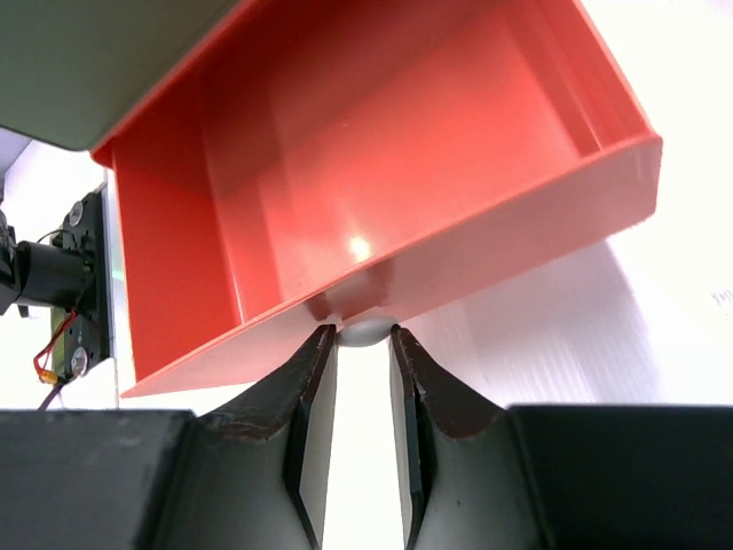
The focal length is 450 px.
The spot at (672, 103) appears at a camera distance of 204mm.
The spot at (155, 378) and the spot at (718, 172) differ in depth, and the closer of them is the spot at (155, 378).
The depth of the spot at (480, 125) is 174mm.
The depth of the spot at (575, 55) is 130mm.
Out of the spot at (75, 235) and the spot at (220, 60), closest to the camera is the spot at (220, 60).
